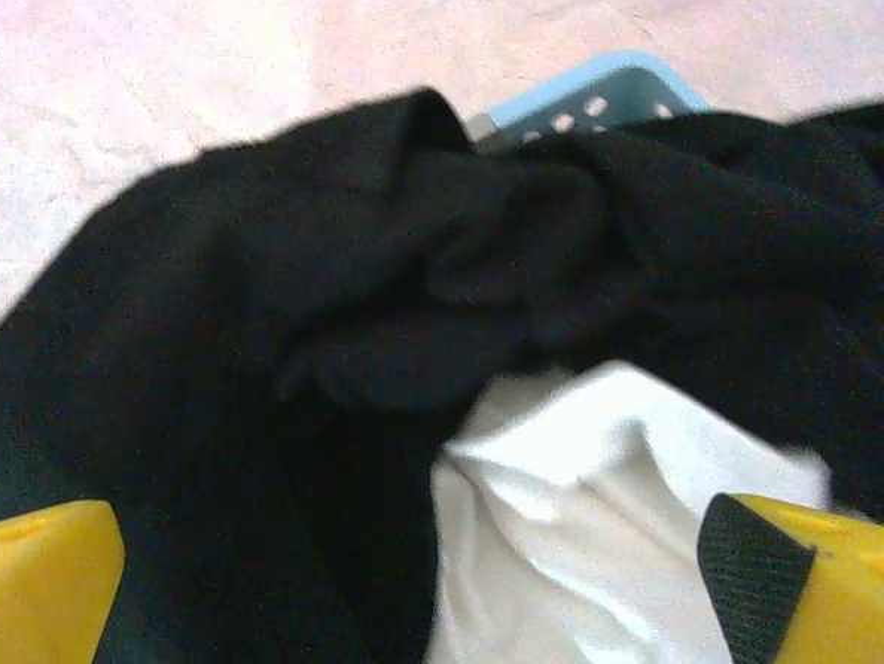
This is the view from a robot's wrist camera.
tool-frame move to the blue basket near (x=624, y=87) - right: 8.3 centimeters, up: 5.0 centimeters, forward: 16.9 centimeters
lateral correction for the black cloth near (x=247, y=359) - left
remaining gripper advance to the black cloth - 4.1 centimeters
